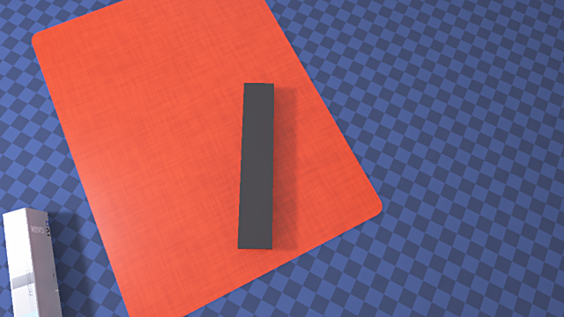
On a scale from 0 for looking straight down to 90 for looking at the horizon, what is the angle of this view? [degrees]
16°
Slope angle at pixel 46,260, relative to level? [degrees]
90°
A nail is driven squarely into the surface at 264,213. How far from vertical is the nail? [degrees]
0°
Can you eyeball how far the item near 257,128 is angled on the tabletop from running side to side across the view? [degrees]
90°
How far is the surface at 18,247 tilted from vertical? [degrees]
90°
